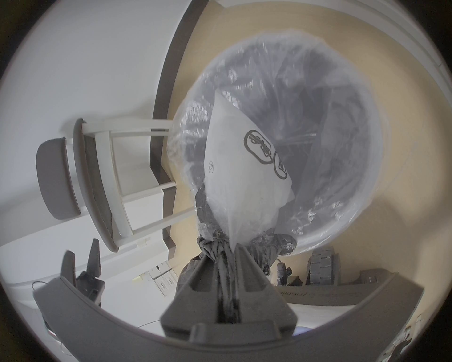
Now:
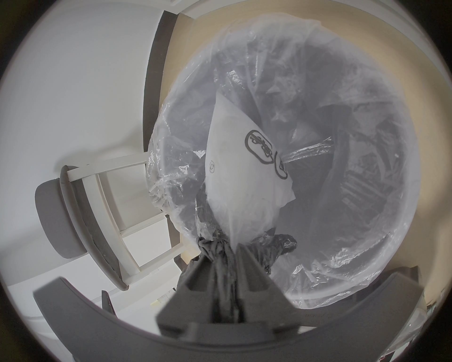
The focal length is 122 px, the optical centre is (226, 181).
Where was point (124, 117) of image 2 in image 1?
[139, 88]
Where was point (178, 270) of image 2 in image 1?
[166, 248]
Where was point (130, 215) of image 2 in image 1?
[129, 184]
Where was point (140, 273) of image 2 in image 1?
[132, 236]
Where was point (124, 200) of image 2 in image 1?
[125, 170]
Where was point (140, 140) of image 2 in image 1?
[151, 112]
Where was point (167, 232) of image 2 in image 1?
[161, 203]
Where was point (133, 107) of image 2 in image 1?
[149, 80]
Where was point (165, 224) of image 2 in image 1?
[162, 197]
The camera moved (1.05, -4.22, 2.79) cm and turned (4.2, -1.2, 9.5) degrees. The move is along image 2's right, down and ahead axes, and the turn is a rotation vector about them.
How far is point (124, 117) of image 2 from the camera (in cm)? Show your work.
Same point in image 1: (139, 88)
Lens distortion: too large to triangulate
Estimated depth ≈ 47.5 cm
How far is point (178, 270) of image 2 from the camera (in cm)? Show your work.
Same point in image 1: (166, 248)
Lens distortion: too large to triangulate
Estimated depth ≈ 106.1 cm
